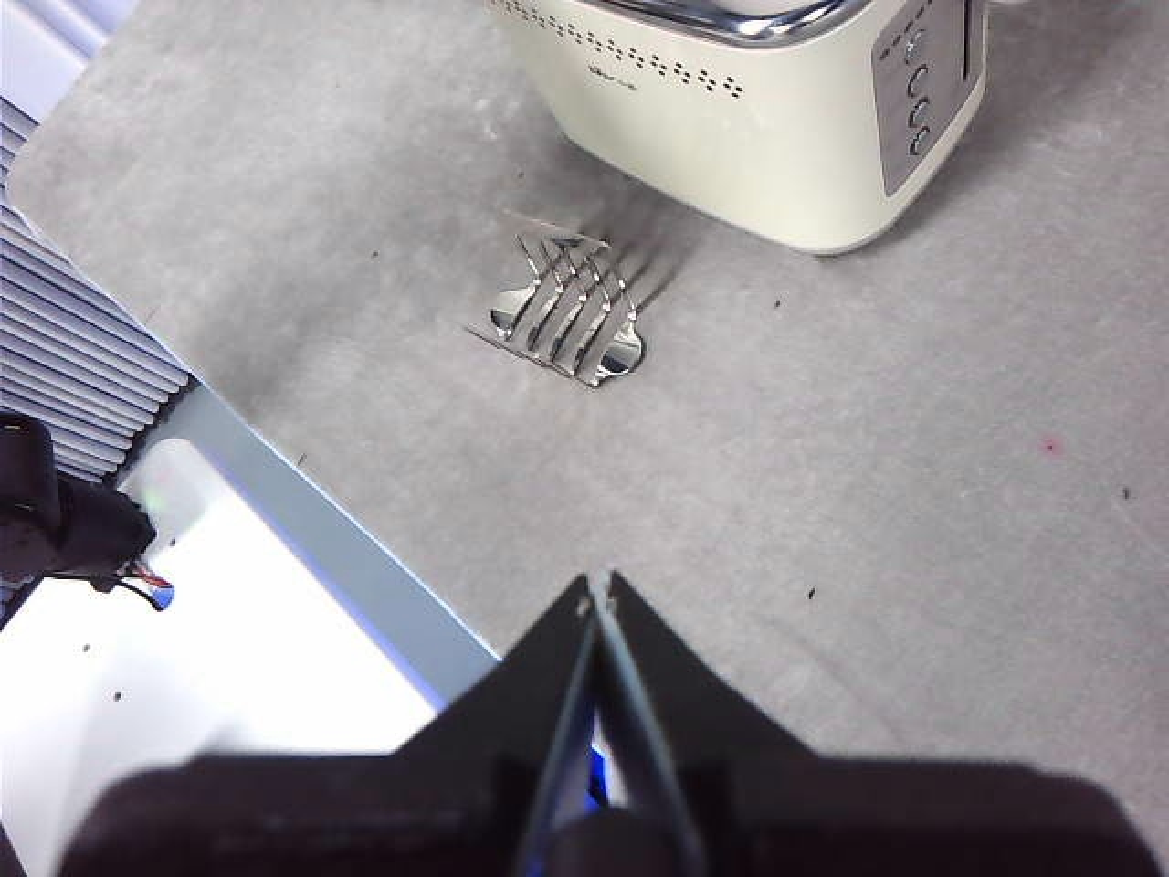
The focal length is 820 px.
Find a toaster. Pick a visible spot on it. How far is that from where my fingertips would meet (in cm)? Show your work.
Where the fingertips would meet: at (605, 633), depth ~ 12.3 cm
Toaster: at (797, 119), depth ~ 35.0 cm
Ahead = object depth - fingertip depth = 35.0 - 12.3 = 22.7 cm
Right of the fingertips ~ 8.3 cm
Down from the fingertips ~ -16.4 cm
Straight-line distance = sqrt(ahead**2 + right**2 + down**2) = sqrt(22.7**2 + 8.3**2 + (-16.4)**2) = 29.2 cm
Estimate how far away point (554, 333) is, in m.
0.517
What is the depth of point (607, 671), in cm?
11.2
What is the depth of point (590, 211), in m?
0.537
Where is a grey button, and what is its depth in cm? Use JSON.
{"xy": [919, 77], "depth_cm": 36.1}
